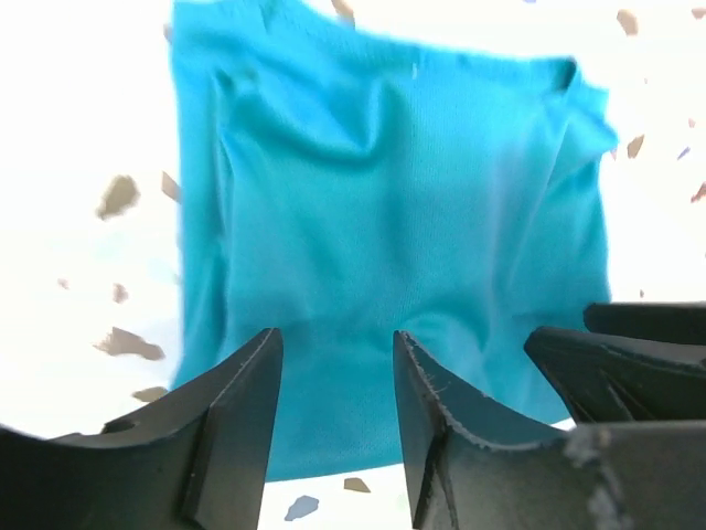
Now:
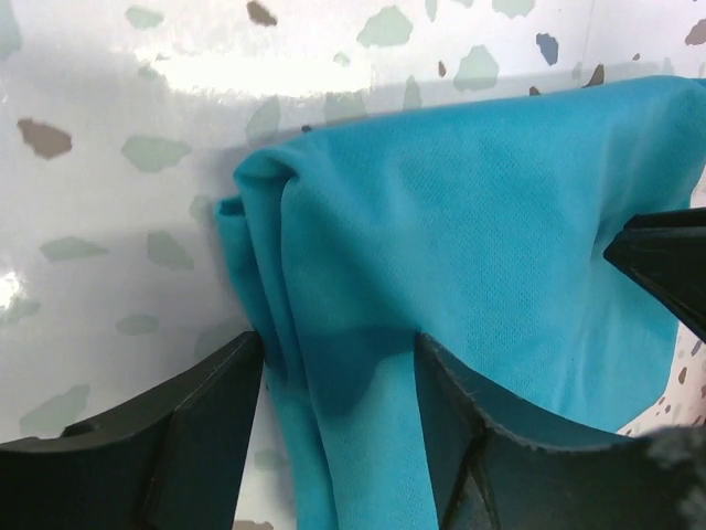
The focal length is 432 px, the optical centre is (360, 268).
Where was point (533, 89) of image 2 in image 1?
out of view
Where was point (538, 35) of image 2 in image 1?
out of view
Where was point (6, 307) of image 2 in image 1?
out of view
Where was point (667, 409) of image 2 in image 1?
hidden
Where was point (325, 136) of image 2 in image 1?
out of view
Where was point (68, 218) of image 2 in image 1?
out of view
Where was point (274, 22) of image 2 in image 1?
out of view
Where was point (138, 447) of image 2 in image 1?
on the gripper
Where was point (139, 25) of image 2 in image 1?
out of view
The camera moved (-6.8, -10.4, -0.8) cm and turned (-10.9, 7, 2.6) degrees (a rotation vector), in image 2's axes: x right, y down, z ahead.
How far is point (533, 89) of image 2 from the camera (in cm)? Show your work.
Match in image 1: out of view, so can't triangulate
Depth by eye ≈ 17.7 cm
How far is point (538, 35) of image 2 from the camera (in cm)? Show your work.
Match in image 1: out of view, so can't triangulate
Depth by eye ≈ 17.0 cm
